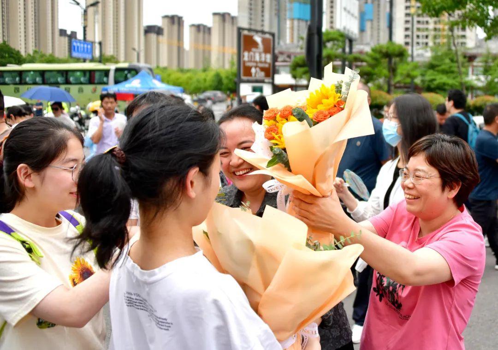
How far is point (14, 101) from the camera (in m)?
6.867
